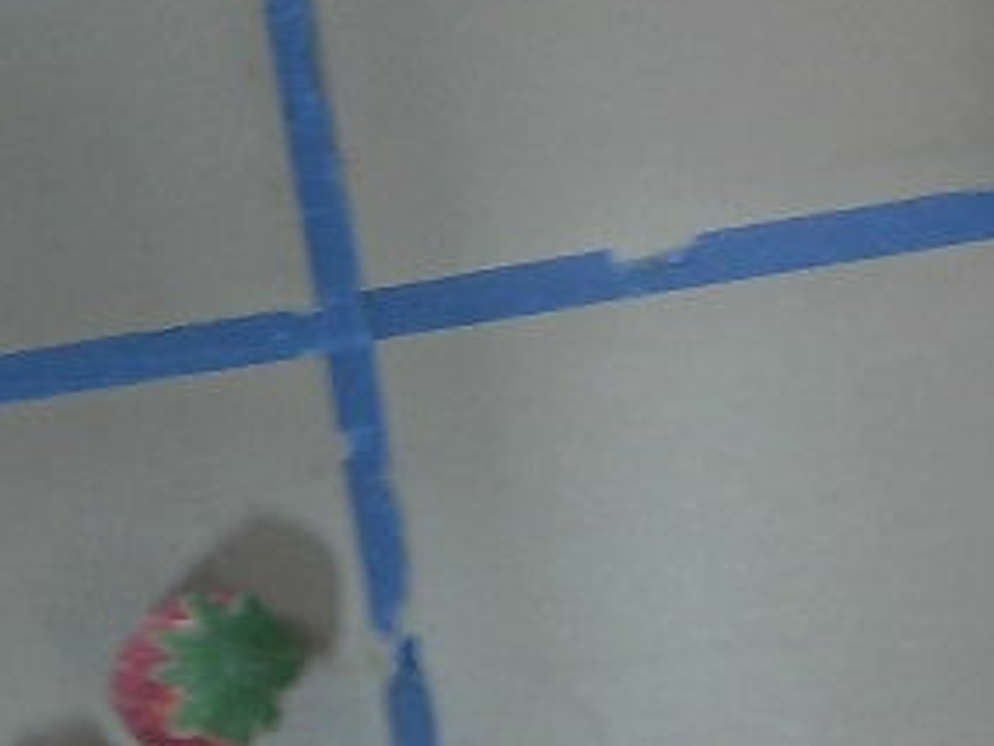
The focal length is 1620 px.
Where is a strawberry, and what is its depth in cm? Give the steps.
Pixel: (204, 667)
Edge pixels: (140, 742), (268, 613)
Apparent size = sqrt((268 - 140)**2 + (742 - 613)**2) = 182 px
True size ~ 3.3 cm
Distance = focal length * true size / apparent size = 1620 * 3.3 / 182 = 29.4 cm
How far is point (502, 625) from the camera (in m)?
0.32
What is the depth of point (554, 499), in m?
0.32
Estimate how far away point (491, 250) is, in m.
0.31
